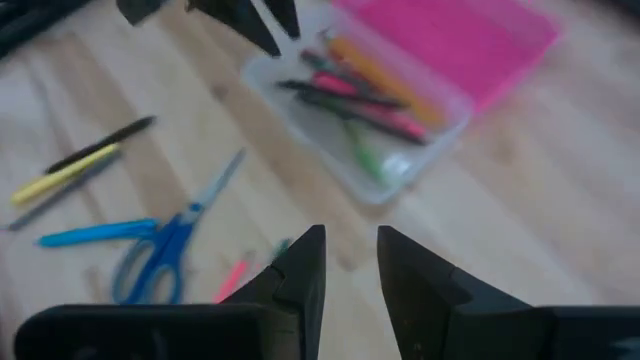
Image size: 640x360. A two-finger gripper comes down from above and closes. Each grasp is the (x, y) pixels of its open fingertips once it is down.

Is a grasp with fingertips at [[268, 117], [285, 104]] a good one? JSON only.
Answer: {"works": true}

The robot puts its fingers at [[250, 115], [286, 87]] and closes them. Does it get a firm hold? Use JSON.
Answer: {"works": false, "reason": "blocked"}

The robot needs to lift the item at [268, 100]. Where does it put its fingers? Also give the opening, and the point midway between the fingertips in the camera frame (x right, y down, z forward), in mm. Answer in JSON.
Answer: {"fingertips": [[267, 119], [287, 103]], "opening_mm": 28, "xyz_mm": [-48, -80, 359]}

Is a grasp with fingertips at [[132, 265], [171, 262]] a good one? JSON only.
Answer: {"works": false, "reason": "too_narrow"}

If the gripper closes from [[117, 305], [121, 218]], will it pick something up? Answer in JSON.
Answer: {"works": true}

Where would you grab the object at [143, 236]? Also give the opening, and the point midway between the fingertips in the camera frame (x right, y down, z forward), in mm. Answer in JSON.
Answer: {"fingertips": [[118, 305], [120, 218]], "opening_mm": 90, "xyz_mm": [-209, 79, 334]}

